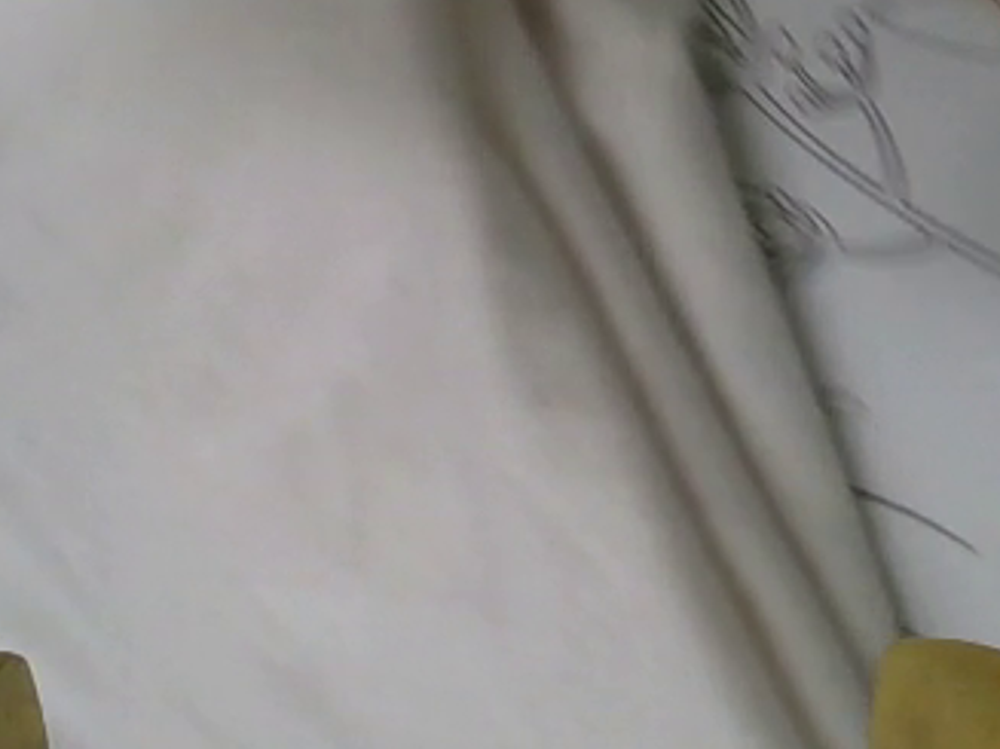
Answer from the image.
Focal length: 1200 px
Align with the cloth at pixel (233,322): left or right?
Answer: left
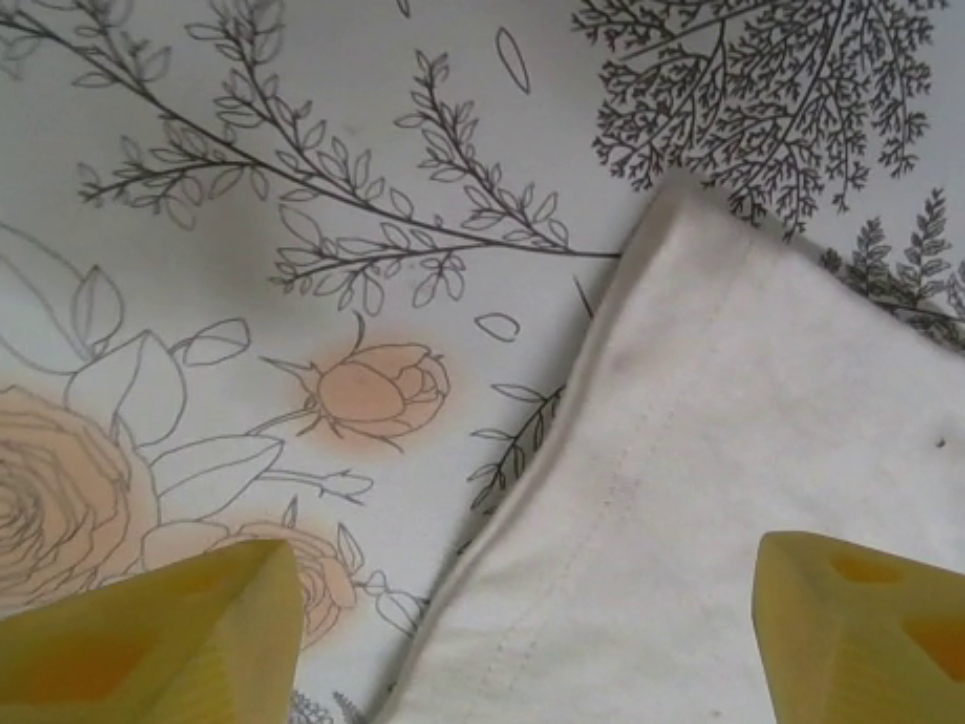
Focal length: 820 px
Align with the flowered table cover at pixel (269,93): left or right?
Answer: left
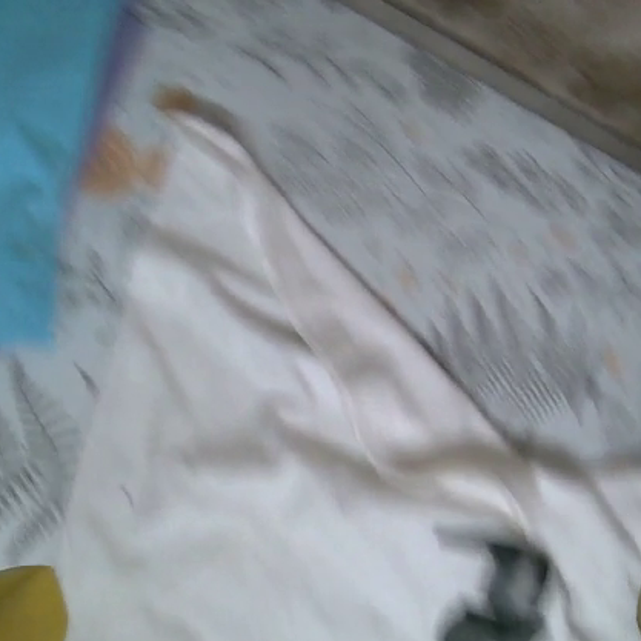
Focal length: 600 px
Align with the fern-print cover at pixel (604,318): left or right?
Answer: right
